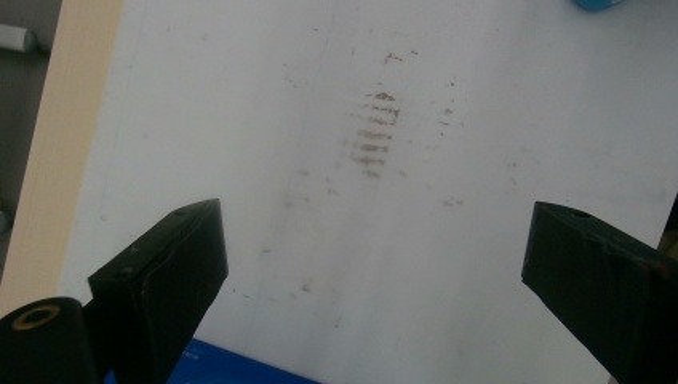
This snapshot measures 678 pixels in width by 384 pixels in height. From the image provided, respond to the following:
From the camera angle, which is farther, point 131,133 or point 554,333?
point 131,133

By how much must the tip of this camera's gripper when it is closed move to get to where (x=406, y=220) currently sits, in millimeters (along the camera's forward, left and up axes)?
(179, -48, -17)

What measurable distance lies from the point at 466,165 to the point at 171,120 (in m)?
0.265

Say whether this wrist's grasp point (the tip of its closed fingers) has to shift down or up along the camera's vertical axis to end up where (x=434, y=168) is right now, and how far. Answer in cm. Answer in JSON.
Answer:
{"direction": "up", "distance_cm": 2.6}

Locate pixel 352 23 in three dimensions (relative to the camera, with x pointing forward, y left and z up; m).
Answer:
(0.294, -0.013, 0.144)

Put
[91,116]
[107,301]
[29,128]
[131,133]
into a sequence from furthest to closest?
[29,128], [91,116], [131,133], [107,301]

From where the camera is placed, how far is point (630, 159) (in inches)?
10.48

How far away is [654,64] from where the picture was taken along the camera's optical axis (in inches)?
10.35

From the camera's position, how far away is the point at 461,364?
28.7 centimetres

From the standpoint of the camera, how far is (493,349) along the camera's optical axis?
28.4cm

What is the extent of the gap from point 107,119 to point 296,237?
215 mm

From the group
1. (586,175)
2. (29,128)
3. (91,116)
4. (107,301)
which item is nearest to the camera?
(107,301)

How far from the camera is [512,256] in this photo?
28.0 centimetres

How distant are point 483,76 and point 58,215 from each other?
0.429 meters

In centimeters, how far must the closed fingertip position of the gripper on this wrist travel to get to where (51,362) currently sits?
8.3

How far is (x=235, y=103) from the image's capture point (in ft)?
1.017

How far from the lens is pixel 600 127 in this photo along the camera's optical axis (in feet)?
0.882

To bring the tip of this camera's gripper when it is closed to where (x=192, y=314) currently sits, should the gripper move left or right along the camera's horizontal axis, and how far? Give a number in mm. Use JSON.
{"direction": "left", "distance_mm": 44}

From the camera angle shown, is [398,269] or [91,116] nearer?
[398,269]

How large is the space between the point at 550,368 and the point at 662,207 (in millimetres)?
153

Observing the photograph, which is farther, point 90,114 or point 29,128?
point 29,128

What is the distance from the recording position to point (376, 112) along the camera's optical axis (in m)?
0.293

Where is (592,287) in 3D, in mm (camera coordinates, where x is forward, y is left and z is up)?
(70, -52, -19)

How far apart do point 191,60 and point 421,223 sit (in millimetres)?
253

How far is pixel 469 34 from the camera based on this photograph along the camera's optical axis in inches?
11.07

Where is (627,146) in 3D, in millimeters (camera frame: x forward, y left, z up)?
(266, -225, 35)

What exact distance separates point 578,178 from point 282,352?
28.8 cm
